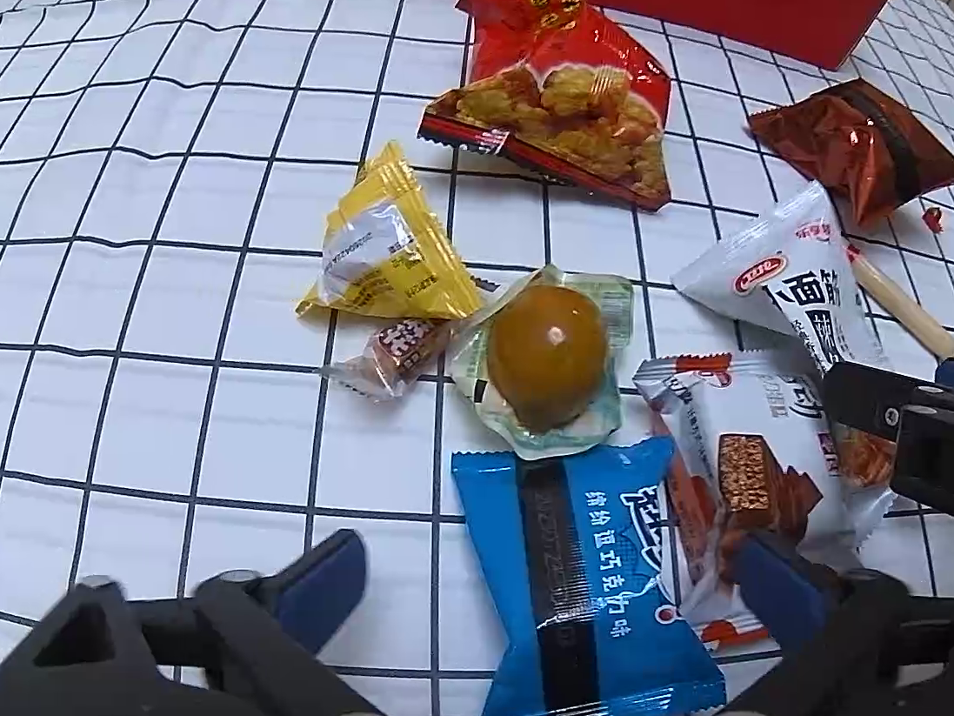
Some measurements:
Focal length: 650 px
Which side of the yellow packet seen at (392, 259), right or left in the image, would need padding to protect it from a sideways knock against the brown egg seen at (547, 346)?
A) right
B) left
A)
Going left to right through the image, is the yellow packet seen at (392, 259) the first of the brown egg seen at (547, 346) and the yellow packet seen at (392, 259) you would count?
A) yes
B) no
A)
